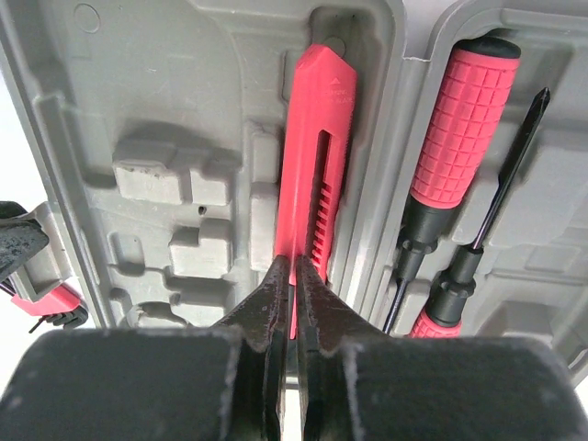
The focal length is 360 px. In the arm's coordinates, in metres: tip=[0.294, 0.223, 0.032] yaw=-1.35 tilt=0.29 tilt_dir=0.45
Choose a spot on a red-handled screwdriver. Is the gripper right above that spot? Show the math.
Red-handled screwdriver: at (464, 129)
Going straight down, the gripper lands at: (292, 260)
Offset right in the picture ≈ 0.054 m
Offset up in the picture ≈ 0.059 m
Picture right, in the arm's axes = (cos(yaw), sin(yaw)) = (cos(-1.35), sin(-1.35)) = (0.219, -0.976)
Picture up, in the arm's axes = (-sin(yaw), cos(yaw)) = (0.976, 0.219)
Move = offset right · picture right + offset up · picture up = 0.054 · (0.219, -0.976) + 0.059 · (0.976, 0.219) = (0.069, -0.040) m
New position = tip + move = (0.294, 0.223) + (0.069, -0.040) = (0.363, 0.183) m
Length of the move = √(0.069² + (-0.040)²) = 0.080 m
Lined up (within 0.02 m)? 0.080 ≥ 0.02, so no
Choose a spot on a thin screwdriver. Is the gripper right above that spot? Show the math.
Thin screwdriver: at (504, 175)
Going straight down, the gripper lands at: (292, 260)
Offset right in the picture ≈ 0.077 m
Offset up in the picture ≈ 0.039 m
Picture right, in the arm's axes = (cos(yaw), sin(yaw)) = (cos(-1.35), sin(-1.35)) = (0.219, -0.976)
Picture up, in the arm's axes = (-sin(yaw), cos(yaw)) = (0.976, 0.219)
Move = offset right · picture right + offset up · picture up = 0.077 · (0.219, -0.976) + 0.039 · (0.976, 0.219) = (0.055, -0.067) m
New position = tip + move = (0.294, 0.223) + (0.055, -0.067) = (0.349, 0.156) m
Length of the move = √(0.055² + (-0.067)²) = 0.087 m
Lined up (within 0.02 m)? 0.087 ≥ 0.02, so no
